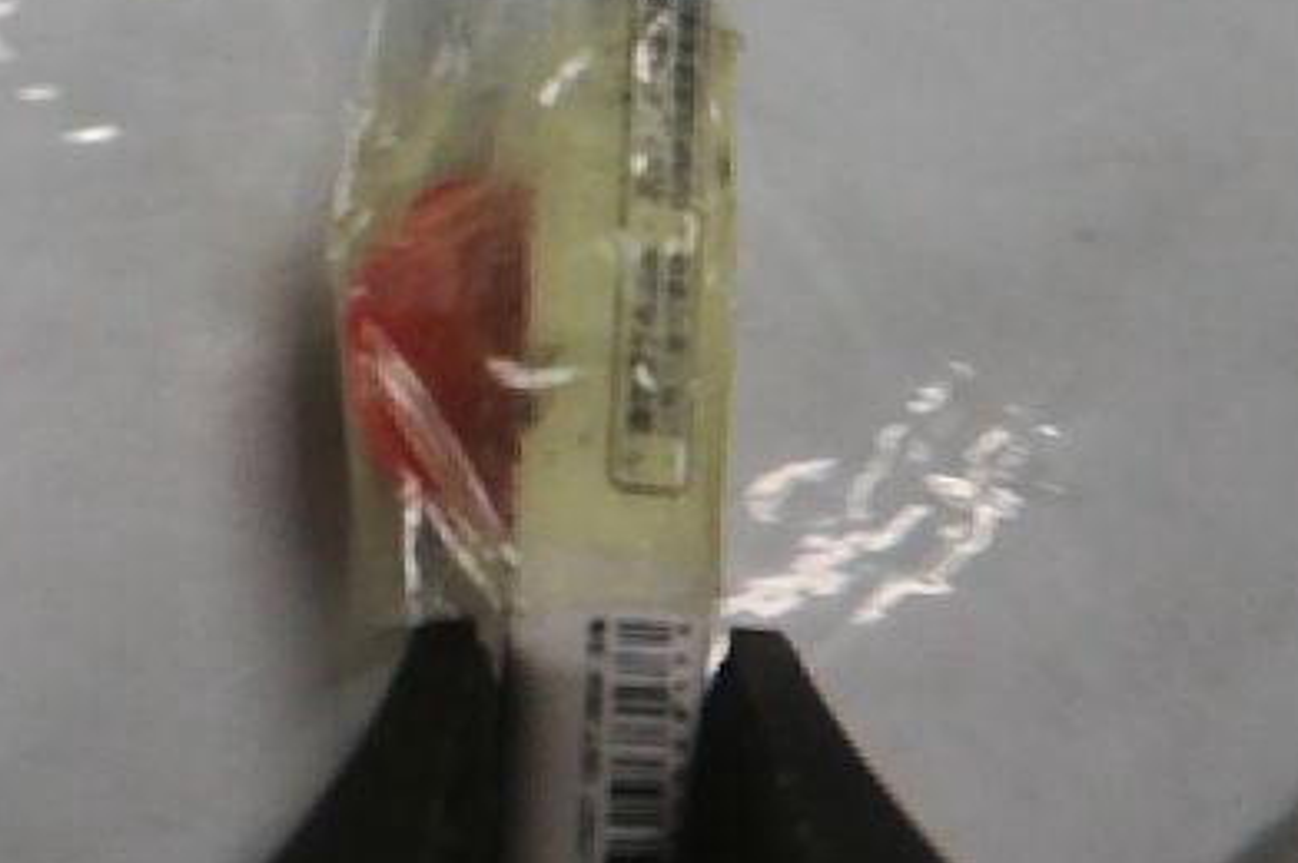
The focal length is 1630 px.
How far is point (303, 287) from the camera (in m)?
0.144
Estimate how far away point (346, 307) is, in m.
0.123
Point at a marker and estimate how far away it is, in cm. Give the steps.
Pixel: (615, 147)
Endpoints: (524, 358), (727, 363)
Apparent size = √((727 − 524)² + (363 − 358)²) = 203 px
True size ≈ 1.3 cm
Distance from the camera = focal length × true size ÷ apparent size = 1630 × 1.3 ÷ 203 = 10.4 cm
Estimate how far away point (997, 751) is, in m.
0.171
